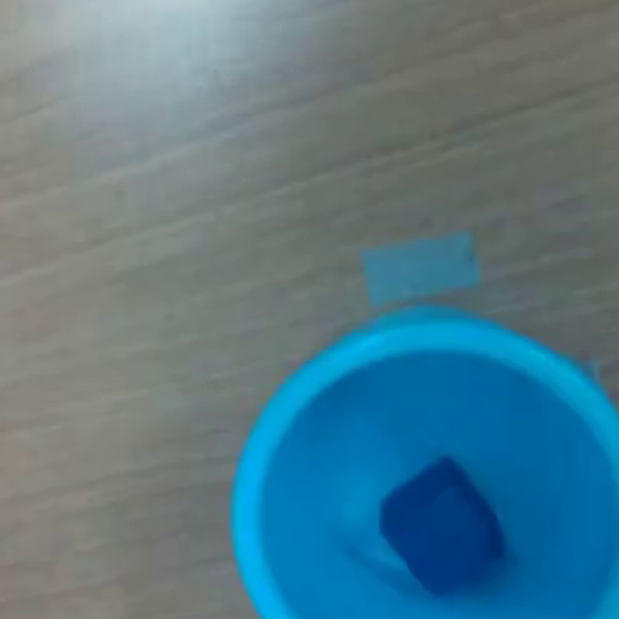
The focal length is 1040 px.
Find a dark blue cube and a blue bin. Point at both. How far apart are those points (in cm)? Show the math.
Dark blue cube: pixel (441, 525), depth ≈ 29.4 cm
Blue bin: pixel (429, 388), depth ≈ 31.3 cm
Gap across the image ≈ 3.7 cm
Depth gap = 31.3 - 29.4 = 1.9 cm
Distance = √(gap across the image² + depth gap²) = √(3.7² + 1.9²) = 4.2 cm
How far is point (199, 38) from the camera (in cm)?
30.5
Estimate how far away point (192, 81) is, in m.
0.307
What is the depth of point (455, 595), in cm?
30.4
